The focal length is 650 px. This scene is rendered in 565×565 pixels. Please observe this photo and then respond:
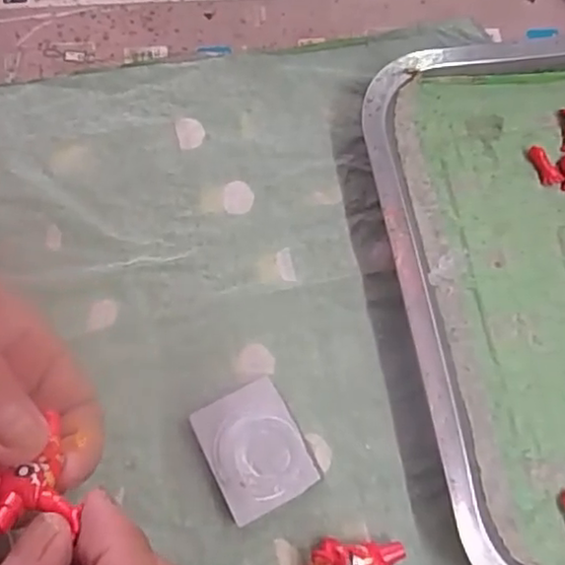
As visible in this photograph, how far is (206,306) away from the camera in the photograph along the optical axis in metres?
0.311

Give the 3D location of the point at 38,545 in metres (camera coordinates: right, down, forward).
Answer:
(-0.073, 0.077, 0.197)

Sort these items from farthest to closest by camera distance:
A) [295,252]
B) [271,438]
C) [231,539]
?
[295,252]
[231,539]
[271,438]

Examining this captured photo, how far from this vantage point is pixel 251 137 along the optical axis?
33.2cm

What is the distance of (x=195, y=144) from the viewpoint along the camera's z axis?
0.328 metres

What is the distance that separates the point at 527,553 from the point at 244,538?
0.122 metres

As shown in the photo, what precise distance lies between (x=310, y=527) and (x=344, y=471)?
28 mm

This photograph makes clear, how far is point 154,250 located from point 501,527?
0.198m

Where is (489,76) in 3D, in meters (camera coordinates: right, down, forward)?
(0.108, -0.110, 0.341)

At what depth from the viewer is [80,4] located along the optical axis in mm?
334

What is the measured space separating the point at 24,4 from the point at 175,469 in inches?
9.97

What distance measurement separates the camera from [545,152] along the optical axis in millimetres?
348

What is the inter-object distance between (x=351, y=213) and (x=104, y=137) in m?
0.133

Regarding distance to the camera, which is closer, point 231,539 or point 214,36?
point 231,539

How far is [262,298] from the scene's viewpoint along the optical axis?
0.316m

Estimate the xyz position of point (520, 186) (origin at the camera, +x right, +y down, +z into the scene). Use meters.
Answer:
(0.123, -0.052, 0.347)

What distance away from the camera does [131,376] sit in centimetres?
29.9

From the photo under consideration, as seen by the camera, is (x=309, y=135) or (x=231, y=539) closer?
(x=231, y=539)

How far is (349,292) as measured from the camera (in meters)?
0.322

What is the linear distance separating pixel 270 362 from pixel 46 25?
0.704 ft

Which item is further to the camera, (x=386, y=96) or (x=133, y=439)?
(x=386, y=96)

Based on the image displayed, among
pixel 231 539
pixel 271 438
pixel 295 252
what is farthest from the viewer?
pixel 295 252

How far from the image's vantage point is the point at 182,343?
30.6 centimetres
